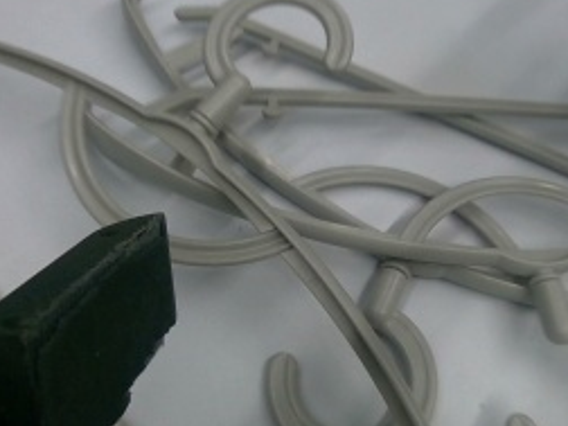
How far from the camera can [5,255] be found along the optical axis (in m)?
0.222

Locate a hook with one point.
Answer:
(222, 104)

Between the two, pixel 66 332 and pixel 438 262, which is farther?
pixel 438 262

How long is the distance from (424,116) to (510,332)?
0.130 meters

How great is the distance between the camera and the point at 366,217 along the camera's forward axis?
0.232 metres

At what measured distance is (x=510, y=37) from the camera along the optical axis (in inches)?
12.43

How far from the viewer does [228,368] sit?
194 millimetres

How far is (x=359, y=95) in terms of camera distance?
0.881 ft

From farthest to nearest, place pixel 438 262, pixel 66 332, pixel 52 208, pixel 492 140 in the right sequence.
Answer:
1. pixel 492 140
2. pixel 52 208
3. pixel 438 262
4. pixel 66 332

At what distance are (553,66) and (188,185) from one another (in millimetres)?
247

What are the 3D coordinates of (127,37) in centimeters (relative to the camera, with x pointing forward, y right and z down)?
(29.8, -9.0, -10.3)

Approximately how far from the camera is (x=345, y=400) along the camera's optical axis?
18.7cm

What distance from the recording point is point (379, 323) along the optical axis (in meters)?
0.197

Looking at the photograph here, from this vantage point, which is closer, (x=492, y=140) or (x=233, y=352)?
(x=233, y=352)

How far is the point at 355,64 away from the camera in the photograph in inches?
11.26

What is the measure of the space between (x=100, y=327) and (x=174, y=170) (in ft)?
0.559

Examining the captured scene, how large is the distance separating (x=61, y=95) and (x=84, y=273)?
0.229m

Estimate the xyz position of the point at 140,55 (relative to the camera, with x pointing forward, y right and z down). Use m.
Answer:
(0.290, -0.080, -0.090)
